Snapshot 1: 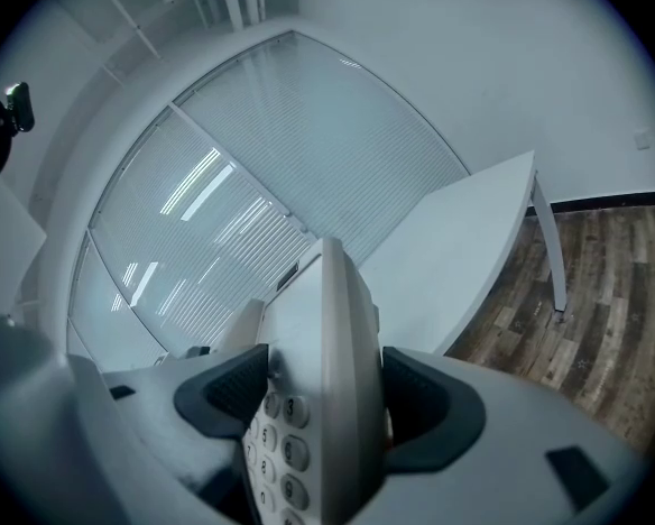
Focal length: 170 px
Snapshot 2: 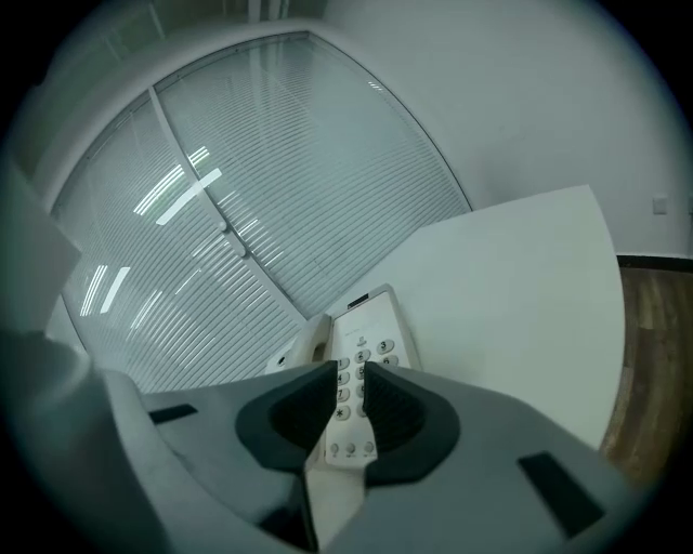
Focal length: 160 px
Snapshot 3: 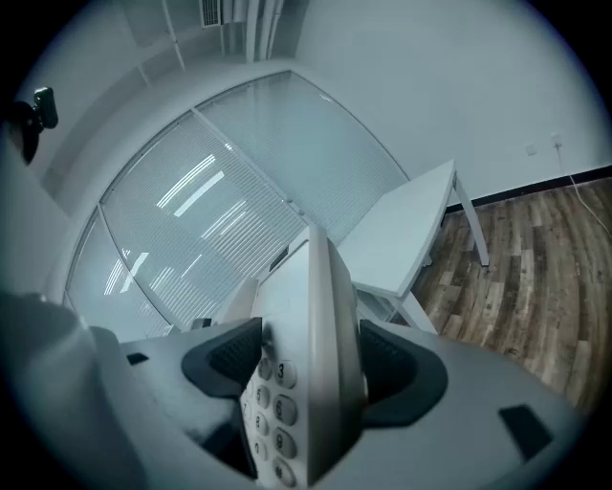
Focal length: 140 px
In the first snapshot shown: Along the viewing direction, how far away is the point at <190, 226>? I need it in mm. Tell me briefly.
Looks like 705 millimeters.

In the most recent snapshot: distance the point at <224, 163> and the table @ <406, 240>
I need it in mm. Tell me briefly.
Roughly 1067 millimeters.

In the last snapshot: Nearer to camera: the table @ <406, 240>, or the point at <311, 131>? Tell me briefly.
Closer: the table @ <406, 240>

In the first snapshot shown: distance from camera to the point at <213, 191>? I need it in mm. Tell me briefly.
Close to 710 millimeters.

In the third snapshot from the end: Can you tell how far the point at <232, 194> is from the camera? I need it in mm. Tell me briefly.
Roughly 726 millimeters from the viewpoint.

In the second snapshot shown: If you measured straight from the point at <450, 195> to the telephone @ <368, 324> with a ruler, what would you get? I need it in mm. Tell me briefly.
Close to 929 millimeters.

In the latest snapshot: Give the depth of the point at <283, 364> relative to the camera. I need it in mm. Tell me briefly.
Maybe 64 millimeters.

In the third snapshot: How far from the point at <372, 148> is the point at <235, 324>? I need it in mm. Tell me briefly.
Straight line: 1515 millimeters.

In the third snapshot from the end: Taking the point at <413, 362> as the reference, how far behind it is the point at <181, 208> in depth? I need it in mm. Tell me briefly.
618 millimeters more distance.

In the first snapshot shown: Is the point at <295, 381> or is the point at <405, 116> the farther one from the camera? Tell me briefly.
Probably the point at <405, 116>.

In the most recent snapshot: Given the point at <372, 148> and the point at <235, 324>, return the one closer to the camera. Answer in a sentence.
The point at <235, 324> is nearer.

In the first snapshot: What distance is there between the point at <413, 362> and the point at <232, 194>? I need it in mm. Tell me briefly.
910 millimeters or so.

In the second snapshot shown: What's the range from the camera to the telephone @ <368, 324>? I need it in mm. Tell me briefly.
202 millimeters or so.

